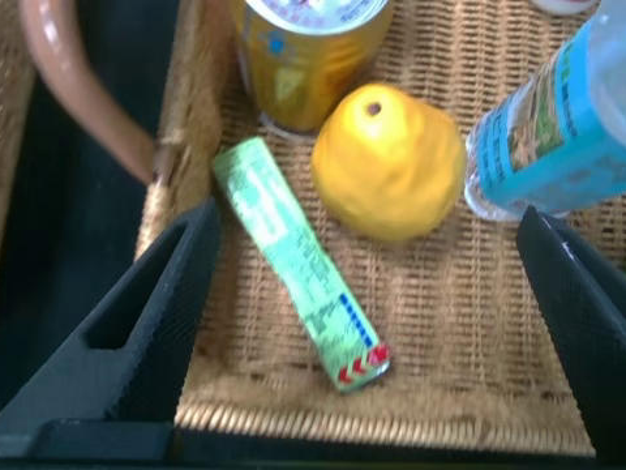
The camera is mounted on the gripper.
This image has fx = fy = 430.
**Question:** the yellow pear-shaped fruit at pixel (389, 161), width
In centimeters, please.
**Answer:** roughly 6.5 cm

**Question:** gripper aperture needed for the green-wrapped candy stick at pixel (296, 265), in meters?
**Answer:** roughly 0.024 m

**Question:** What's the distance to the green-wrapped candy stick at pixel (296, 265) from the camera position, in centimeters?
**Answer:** roughly 19.9 cm

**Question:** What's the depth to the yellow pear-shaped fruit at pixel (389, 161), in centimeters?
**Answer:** roughly 16.6 cm

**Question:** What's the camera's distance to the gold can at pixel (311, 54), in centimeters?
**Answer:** roughly 15.6 cm

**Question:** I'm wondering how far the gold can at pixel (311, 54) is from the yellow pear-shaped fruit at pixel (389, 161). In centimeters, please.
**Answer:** roughly 4.9 cm

